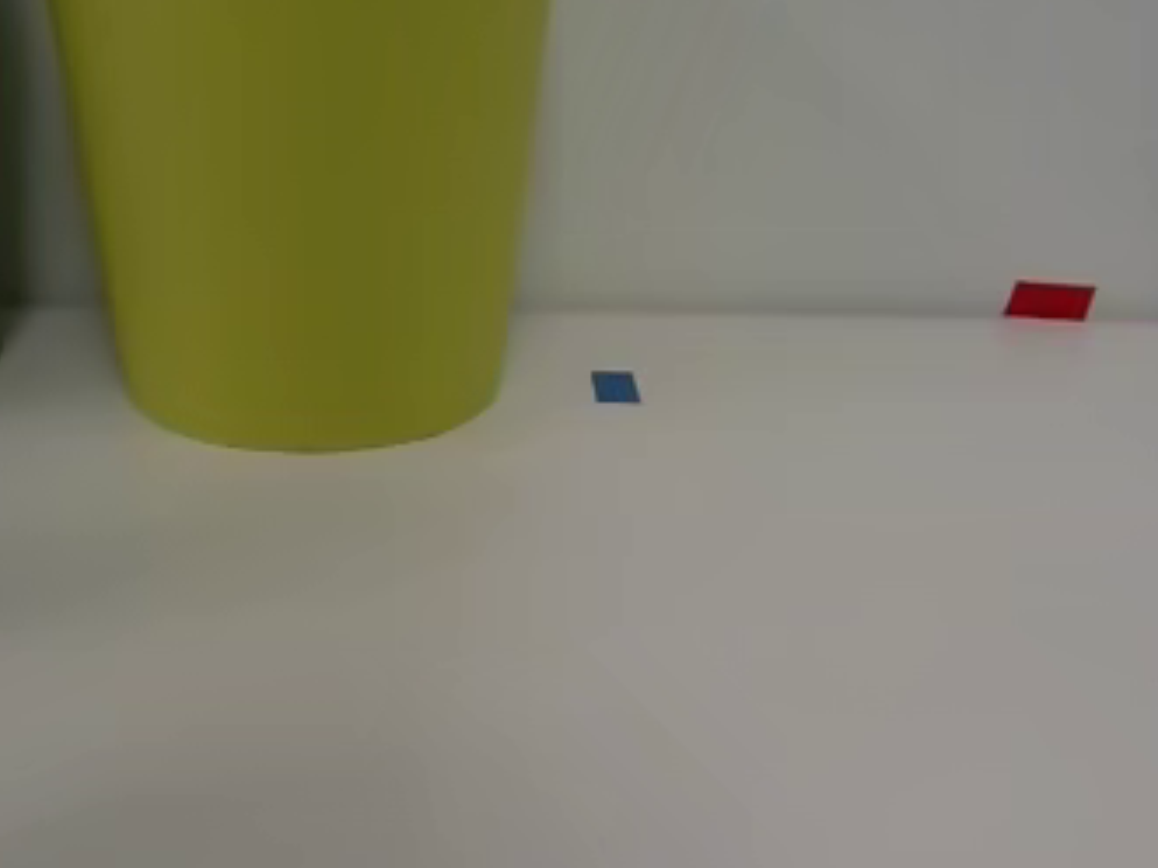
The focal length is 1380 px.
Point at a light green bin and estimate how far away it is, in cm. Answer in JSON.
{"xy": [299, 61], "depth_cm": 44.6}
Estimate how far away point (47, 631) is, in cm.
40.8
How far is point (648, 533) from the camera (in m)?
0.480
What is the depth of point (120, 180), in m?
0.489
